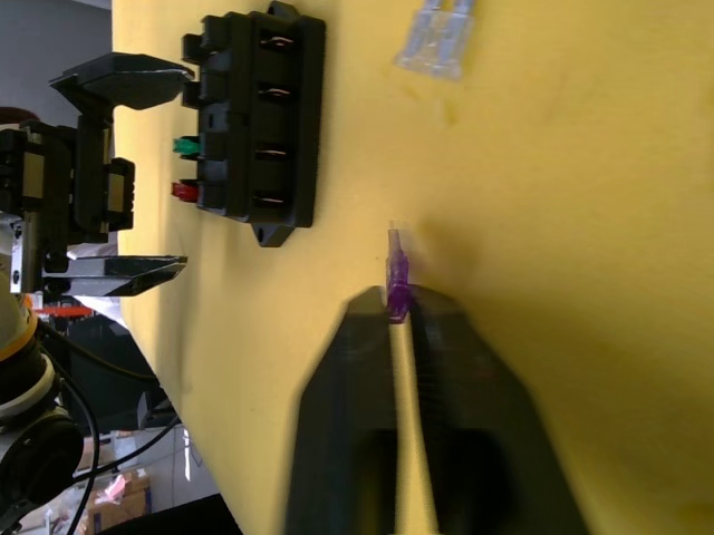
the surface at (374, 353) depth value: 71 mm
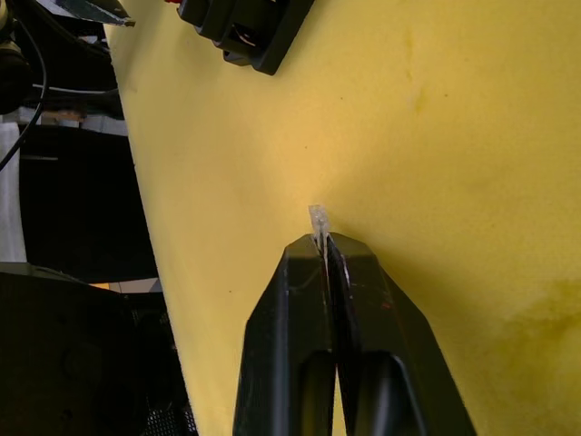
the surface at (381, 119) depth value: 91 mm
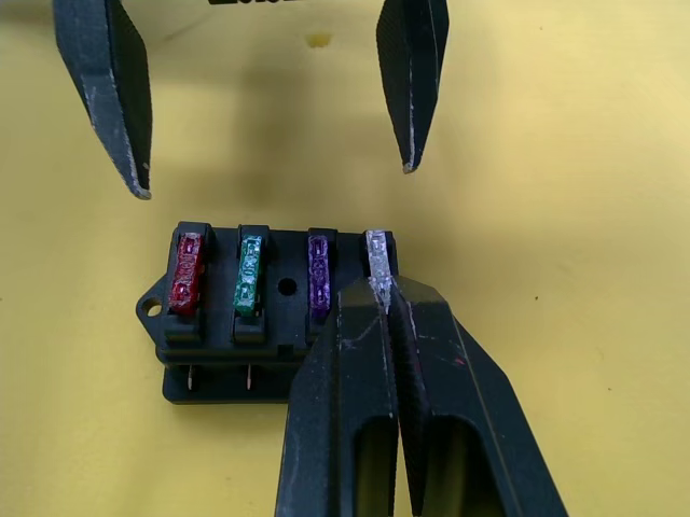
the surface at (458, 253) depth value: 149 mm
